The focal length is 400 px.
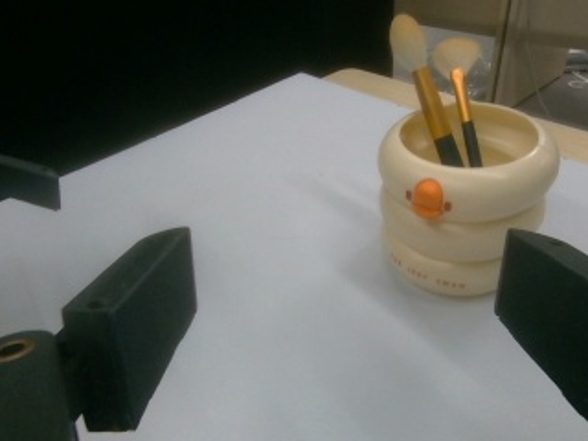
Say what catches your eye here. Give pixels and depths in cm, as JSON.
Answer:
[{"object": "holder", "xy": [469, 193], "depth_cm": 20.3}]

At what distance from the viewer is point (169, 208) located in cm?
39.2

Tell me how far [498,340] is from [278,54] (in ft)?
3.021

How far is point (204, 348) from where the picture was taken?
26.6 cm

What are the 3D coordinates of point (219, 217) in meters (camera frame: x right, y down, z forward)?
(-0.068, -0.003, 0.370)

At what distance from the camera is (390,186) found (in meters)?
0.239

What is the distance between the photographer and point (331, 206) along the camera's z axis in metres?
0.358

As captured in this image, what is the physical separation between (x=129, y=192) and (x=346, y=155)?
0.758ft

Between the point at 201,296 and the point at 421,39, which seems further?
the point at 201,296

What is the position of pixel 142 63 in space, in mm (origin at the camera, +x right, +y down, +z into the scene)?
(-283, -295, 756)

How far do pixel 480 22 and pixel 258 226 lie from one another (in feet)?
5.116

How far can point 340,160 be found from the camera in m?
0.413

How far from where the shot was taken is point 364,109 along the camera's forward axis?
0.493 m

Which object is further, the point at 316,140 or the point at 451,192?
the point at 316,140

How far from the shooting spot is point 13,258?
1.210 feet

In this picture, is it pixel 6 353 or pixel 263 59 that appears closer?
pixel 6 353

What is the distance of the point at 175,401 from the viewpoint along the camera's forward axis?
240 mm

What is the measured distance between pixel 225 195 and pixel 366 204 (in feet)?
0.455
